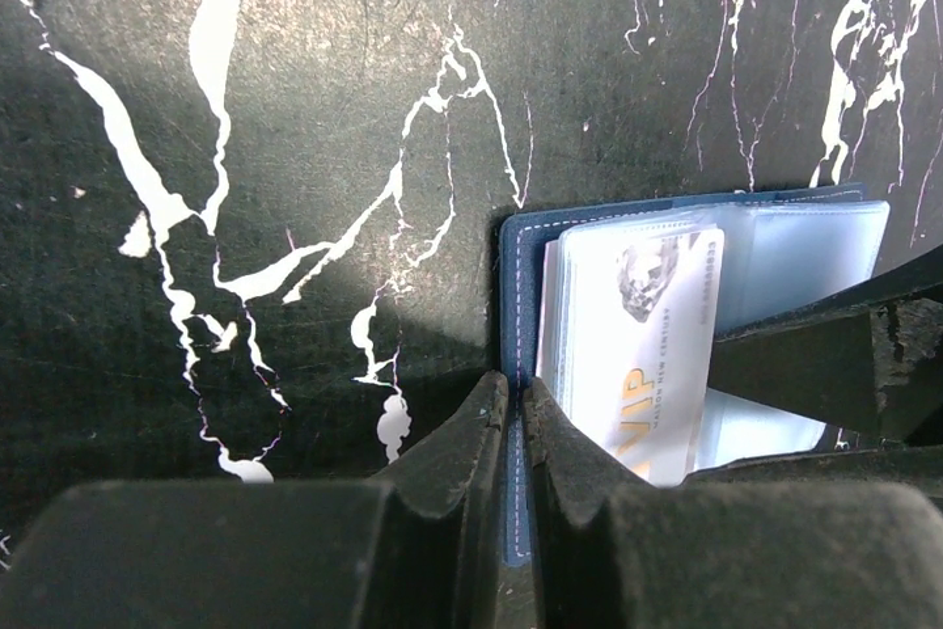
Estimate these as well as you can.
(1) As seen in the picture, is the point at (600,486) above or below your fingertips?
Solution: Below.
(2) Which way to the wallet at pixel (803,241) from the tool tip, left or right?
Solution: Right.
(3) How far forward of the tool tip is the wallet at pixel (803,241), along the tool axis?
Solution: 2.2 inches.
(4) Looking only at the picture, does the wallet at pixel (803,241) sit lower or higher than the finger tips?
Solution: Higher.
